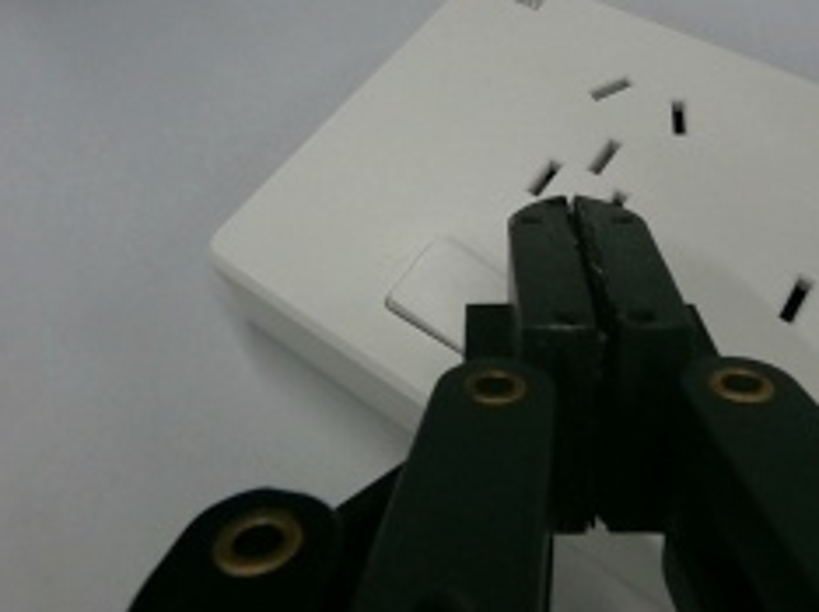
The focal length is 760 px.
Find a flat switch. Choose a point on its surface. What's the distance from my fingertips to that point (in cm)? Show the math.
Where the fingertips would meet: pixel (563, 257), depth ≈ 11.2 cm
Flat switch: pixel (442, 288), depth ≈ 11.8 cm
Ahead = object depth − fingertip depth = 11.8 − 11.2 = 0.6 cm
Right of the fingertips ≈ -1.8 cm
Down from the fingertips ≈ 0.5 cm
Distance = √(ahead² + right² + down²) = √(0.6² + (-1.8)² + 0.5²) = 2.0 cm
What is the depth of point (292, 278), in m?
0.12
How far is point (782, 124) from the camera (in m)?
0.13
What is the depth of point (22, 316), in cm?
14.9
